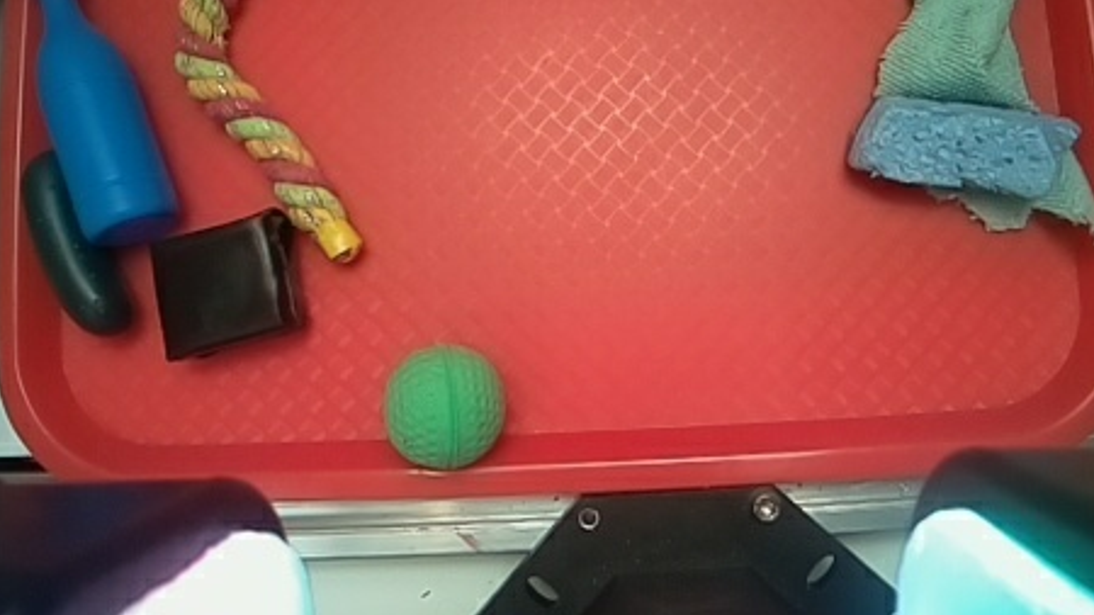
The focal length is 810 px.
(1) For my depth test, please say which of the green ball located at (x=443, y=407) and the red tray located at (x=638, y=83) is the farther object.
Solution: The red tray.
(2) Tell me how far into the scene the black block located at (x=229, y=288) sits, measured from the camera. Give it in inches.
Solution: Close to 11.6 in.
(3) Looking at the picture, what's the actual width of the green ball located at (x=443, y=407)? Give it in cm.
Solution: roughly 4.1 cm
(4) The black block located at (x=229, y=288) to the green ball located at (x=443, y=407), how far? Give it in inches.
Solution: Best guess: 3.7 in.
